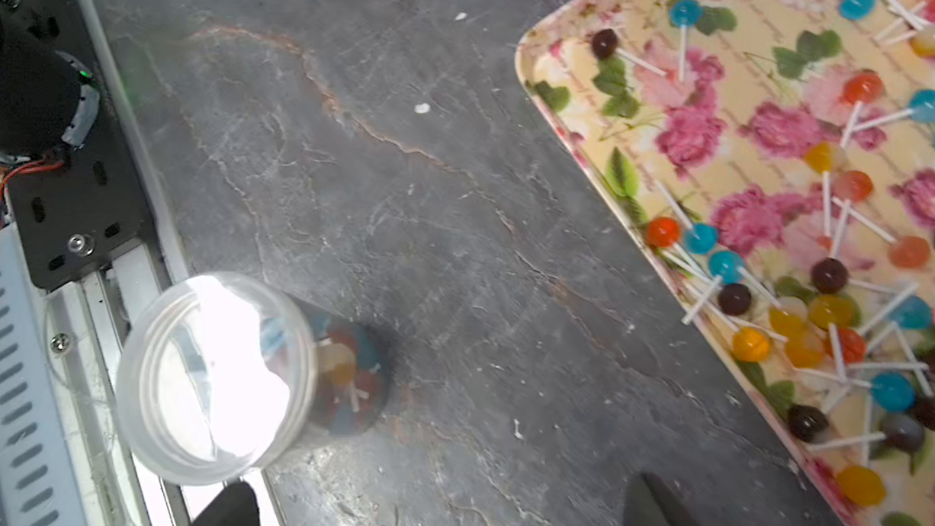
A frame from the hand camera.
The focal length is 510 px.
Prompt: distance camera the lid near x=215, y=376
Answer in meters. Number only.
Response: 0.150

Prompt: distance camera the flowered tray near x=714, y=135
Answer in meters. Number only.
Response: 0.261

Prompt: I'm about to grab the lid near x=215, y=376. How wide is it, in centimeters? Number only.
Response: 5.8

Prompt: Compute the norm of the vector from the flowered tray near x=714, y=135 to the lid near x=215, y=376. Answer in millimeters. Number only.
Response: 250

